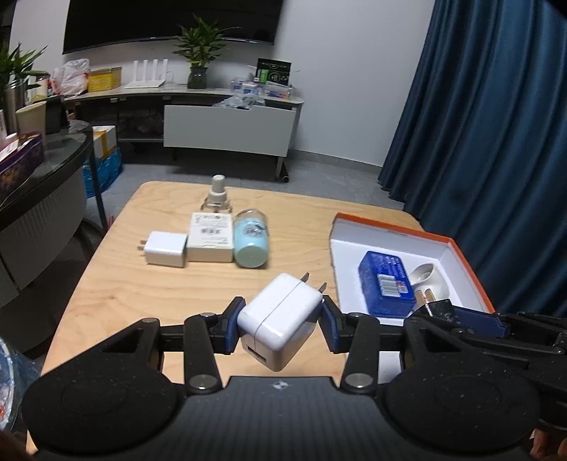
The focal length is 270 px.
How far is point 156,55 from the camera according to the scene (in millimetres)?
1123

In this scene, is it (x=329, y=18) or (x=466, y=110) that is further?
(x=329, y=18)

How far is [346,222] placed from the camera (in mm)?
395

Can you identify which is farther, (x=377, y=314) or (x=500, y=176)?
(x=500, y=176)

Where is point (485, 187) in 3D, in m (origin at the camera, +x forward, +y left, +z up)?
(0.907, -0.906, 0.247)

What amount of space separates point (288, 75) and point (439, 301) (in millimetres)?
1479

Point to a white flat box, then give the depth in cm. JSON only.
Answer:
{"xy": [211, 237], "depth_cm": 32.8}

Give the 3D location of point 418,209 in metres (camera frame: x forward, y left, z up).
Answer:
(1.378, -0.784, 0.192)

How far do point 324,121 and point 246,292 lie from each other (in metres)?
1.542

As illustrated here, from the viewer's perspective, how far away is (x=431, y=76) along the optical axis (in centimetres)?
113.0

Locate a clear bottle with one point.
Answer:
(217, 196)

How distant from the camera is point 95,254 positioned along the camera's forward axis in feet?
0.958

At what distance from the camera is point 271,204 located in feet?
1.537

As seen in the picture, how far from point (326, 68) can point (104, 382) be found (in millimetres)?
1701

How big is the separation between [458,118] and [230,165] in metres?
1.288

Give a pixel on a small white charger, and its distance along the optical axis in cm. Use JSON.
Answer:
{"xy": [164, 248], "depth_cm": 29.5}

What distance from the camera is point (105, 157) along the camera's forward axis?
1.029 meters

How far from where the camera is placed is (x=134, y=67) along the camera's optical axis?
1133mm

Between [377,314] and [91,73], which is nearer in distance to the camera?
[377,314]

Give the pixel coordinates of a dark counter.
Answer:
(39,198)

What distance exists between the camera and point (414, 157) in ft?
4.487

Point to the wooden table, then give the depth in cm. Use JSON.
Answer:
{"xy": [117, 302], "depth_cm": 24.9}
